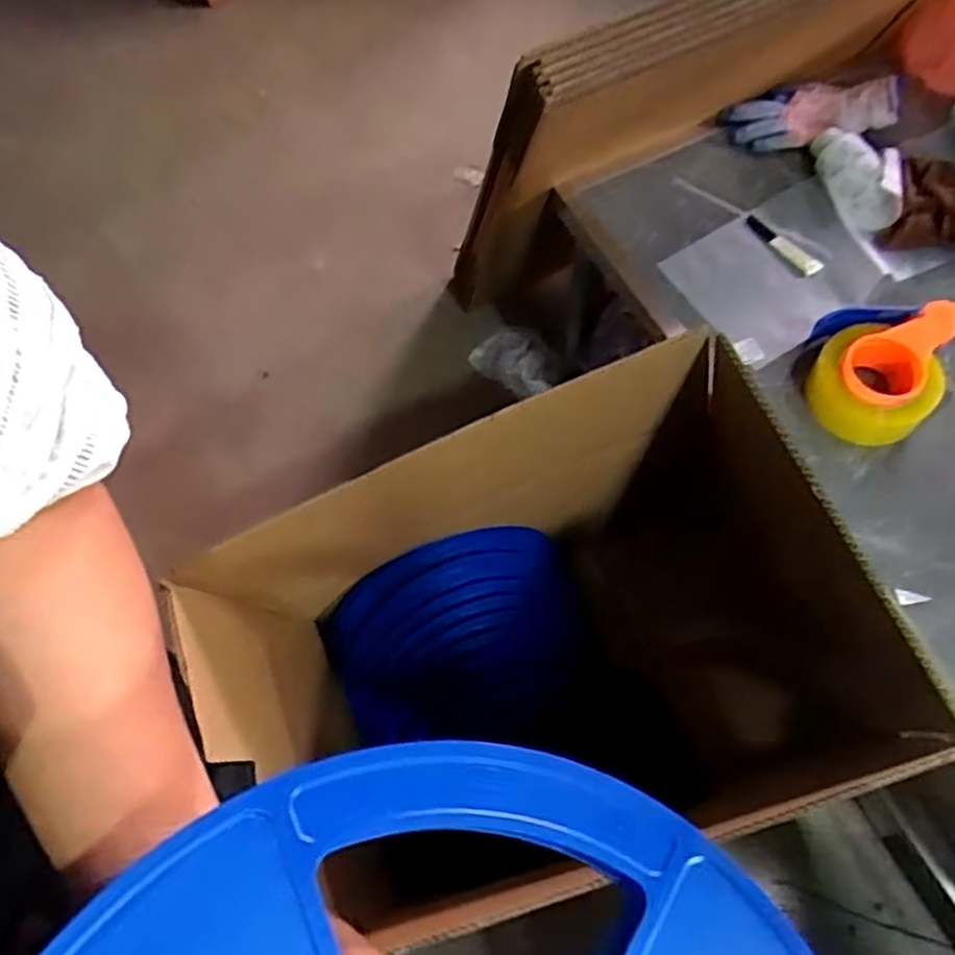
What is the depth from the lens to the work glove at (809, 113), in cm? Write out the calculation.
Edge pixels: (723, 124), (898, 85)
True size parallel to the image plane ≈ 22.8 cm
Size in the image = √((898 − 723)² + (124 − 85)²) = 179 px
Focal length ≈ 780 px
Distance = focal length × true size ÷ size in the image = 780 × 22.8 ÷ 179 = 99.4 cm
